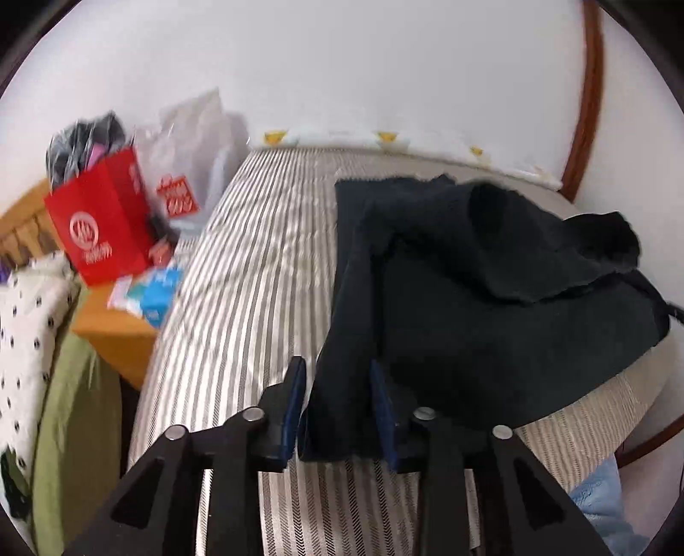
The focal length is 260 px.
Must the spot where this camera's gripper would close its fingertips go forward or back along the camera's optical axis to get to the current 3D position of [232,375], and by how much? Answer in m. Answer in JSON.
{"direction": "forward", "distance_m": 0.037}

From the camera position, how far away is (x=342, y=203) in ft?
0.995

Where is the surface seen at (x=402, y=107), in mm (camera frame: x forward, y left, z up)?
(478, -143, 426)

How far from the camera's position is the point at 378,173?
42.3 centimetres

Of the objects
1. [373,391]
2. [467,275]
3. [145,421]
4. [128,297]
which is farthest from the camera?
[128,297]

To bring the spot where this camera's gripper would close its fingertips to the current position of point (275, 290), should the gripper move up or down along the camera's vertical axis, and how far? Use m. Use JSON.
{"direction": "up", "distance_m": 0.039}

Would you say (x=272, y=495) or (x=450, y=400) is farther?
(x=450, y=400)

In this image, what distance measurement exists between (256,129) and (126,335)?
52.0 cm

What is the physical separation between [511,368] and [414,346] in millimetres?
78

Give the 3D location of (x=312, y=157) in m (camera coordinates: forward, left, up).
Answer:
(0.467, 0.053, 0.269)

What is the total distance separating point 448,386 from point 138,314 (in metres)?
0.498

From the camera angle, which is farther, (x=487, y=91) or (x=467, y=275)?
(x=487, y=91)

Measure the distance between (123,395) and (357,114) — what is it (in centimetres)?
97.0

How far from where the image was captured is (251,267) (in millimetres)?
243

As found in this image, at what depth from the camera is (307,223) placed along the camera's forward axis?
0.974ft

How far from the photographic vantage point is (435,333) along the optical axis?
177mm

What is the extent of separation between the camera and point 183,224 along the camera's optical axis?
0.503 meters

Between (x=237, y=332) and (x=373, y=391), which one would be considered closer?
(x=373, y=391)

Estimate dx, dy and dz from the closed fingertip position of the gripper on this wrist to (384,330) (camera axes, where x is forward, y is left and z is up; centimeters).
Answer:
(5.1, -3.2, 1.0)

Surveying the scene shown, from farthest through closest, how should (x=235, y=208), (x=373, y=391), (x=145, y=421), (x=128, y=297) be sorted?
1. (x=128, y=297)
2. (x=235, y=208)
3. (x=145, y=421)
4. (x=373, y=391)

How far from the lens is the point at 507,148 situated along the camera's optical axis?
0.528 meters

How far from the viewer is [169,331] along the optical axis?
0.619 ft

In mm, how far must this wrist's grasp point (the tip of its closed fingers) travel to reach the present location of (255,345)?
83

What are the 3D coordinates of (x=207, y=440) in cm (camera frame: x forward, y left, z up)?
(6.6, 4.1, -4.6)

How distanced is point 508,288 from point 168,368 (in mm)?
288

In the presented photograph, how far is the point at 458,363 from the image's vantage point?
162mm
